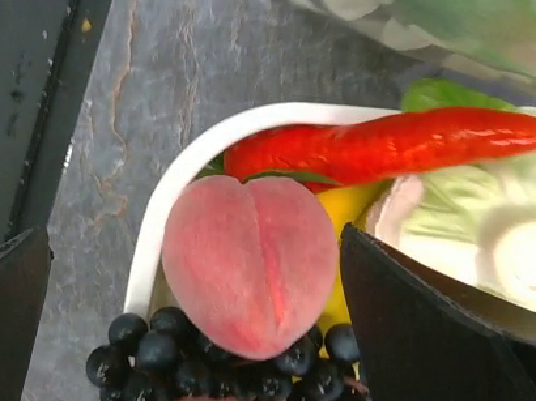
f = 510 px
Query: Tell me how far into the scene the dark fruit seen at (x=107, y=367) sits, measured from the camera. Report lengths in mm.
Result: 211 mm.
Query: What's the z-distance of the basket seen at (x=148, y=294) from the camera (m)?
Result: 0.238 m.
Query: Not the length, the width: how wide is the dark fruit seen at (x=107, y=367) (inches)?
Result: 0.7 in.
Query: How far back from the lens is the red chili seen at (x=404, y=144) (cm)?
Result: 20.2 cm.
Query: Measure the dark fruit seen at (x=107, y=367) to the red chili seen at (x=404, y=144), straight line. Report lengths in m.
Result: 0.151 m.
